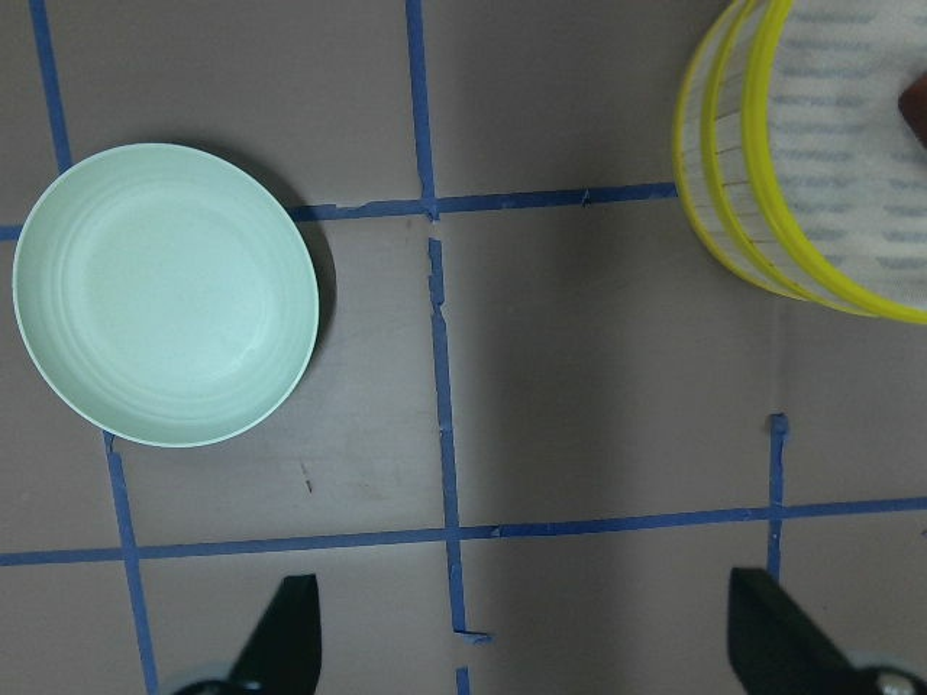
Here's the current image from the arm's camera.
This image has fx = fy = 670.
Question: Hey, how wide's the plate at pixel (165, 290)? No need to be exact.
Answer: It's about 20 cm across.

